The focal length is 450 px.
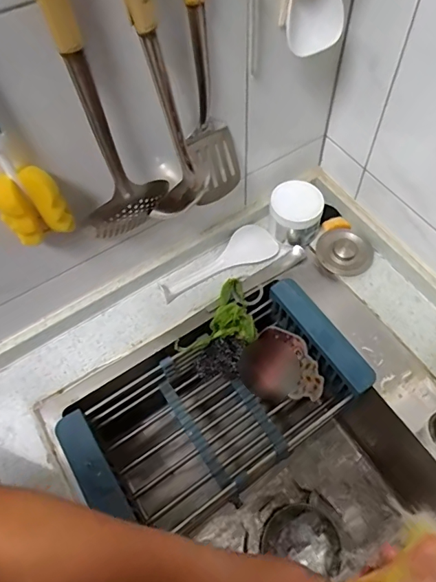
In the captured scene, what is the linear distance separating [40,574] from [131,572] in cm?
6.4

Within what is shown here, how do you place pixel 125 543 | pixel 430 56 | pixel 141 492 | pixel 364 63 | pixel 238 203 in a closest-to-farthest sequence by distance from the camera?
pixel 125 543 < pixel 430 56 < pixel 364 63 < pixel 141 492 < pixel 238 203

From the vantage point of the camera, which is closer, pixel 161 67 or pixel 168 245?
pixel 161 67

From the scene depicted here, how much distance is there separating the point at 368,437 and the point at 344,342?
0.713 ft

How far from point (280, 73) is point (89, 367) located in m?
0.449

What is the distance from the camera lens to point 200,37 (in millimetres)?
408

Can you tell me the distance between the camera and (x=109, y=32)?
0.375 meters

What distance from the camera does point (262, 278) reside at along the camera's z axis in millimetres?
676

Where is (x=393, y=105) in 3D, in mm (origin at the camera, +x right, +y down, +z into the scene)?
(217, -229, 531)

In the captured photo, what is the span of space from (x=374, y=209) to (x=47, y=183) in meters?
0.476

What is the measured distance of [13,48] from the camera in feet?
1.300

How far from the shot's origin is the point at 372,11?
48.4cm

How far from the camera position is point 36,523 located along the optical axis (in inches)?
13.72

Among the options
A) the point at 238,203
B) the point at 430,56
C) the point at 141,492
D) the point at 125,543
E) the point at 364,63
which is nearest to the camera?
the point at 125,543

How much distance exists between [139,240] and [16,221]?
0.211 m

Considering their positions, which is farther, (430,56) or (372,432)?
(372,432)

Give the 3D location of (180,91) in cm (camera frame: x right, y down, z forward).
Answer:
(-3.7, -20.2, 44.4)

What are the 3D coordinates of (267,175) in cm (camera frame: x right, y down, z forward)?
(7.7, -17.8, 67.6)

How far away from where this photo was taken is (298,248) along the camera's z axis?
2.215 ft

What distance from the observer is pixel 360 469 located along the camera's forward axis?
2.342 ft

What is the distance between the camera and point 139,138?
516mm

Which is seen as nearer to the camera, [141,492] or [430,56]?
[430,56]

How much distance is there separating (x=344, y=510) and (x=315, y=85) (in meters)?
0.622
